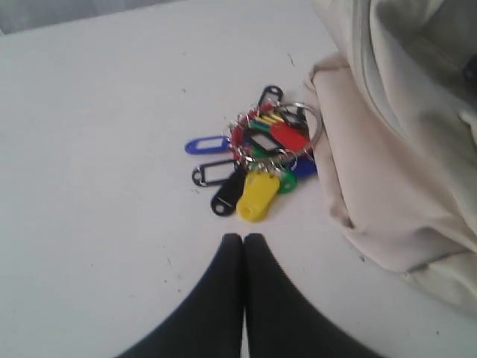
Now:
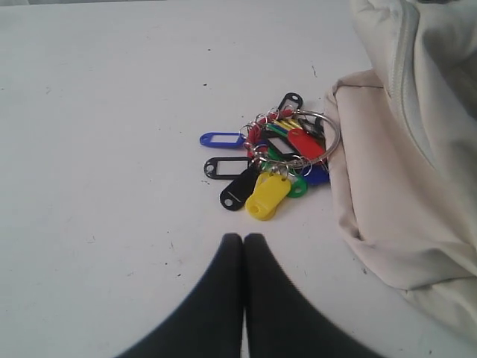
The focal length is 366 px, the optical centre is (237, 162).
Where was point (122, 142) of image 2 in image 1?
[108, 163]
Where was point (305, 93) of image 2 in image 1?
[284, 84]
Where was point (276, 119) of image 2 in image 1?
[258, 115]
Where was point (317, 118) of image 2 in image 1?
[298, 108]
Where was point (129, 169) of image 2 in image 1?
[116, 189]
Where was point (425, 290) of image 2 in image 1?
[422, 270]
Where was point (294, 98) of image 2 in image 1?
[274, 90]
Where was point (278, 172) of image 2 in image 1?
[265, 170]
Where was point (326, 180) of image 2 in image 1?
[314, 171]
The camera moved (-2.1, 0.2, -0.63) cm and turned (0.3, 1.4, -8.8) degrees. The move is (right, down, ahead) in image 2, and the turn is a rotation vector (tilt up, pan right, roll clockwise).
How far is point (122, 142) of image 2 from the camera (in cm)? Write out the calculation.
In image 1: (108, 163)
Lens distortion: small
With the camera's turn undone = (108, 163) rotated by (-0.3, -1.4, 8.8) degrees = (99, 144)
Parallax in x = 99 − 122 = -23 px
Pixels from centre = 99 − 237 = -138 px
Depth = (focal length × move right − pixels from centre × move ahead) / parallax = (366 × (-2.1) − (-138) × (-0.63)) / (-23) = (-768.6 − 86.94) / (-23) = -855.54 / (-23) = 37.2 cm
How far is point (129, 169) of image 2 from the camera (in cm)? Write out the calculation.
In image 1: (116, 189)
Lens distortion: small
With the camera's turn undone = (116, 189) rotated by (-0.3, -1.4, 8.8) degrees = (103, 171)
Parallax in x = 103 − 129 = -26 px
Pixels from centre = 103 − 237 = -134 px
Depth = (focal length × move right − pixels from centre × move ahead) / parallax = (366 × (-2.1) − (-134) × (-0.63)) / (-26) = (-768.6 − 84.42) / (-26) = -853.02 / (-26) = 32.8 cm
